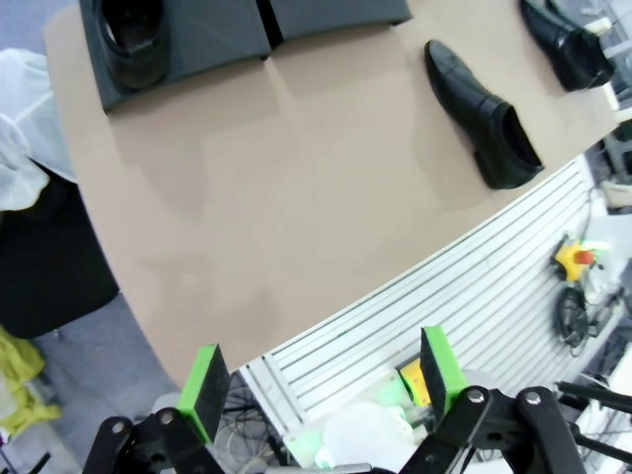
Checking: how far is the point at 224,73 from my camera right now, in millimeters?
433 mm
So how far away from us is the point at 14,174 in this picture, in millimeters?
693 mm
Pick the nearer of the point at 510,436 and the point at 81,407.
the point at 510,436
Give the 3D distance separating the point at 495,229 and the point at 81,407. Report lengths in millimeters.
1560 mm
Okay, the point at 328,355 versus the point at 495,229: which one's closer to the camera?
the point at 328,355
Find out if the point at 617,236 is farther than 500 mm from the camera
(yes/no)
yes
distance the point at 617,236 and the point at 224,73
Report lengths in millimeters.
943 mm
how far is it the point at 510,436 to the point at 14,174
Report lengths in millimeters.
1088 mm
